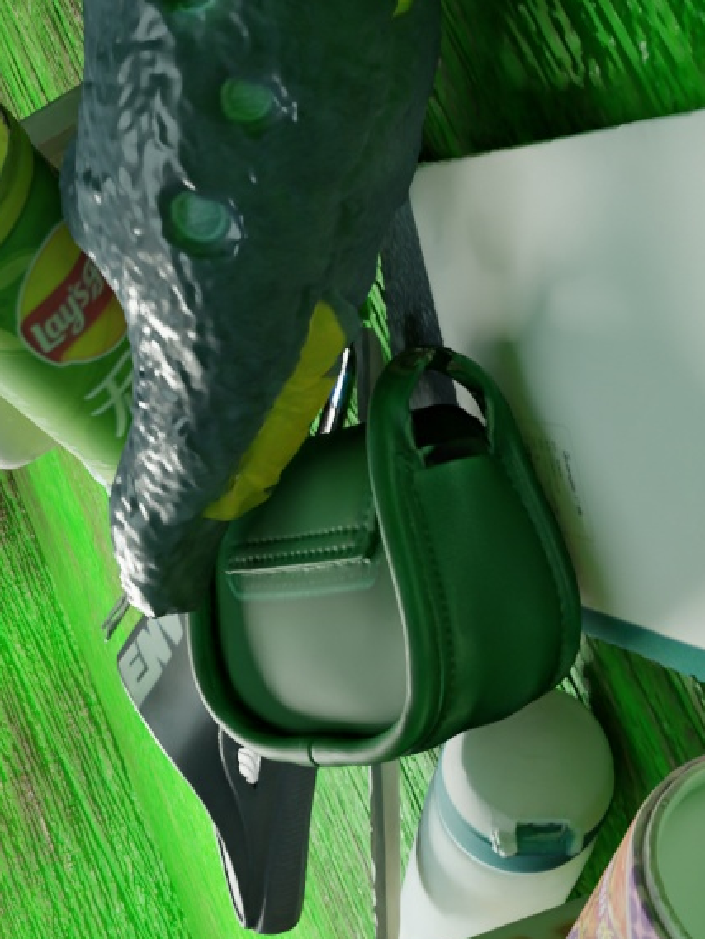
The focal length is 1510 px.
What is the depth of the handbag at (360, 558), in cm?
47.8
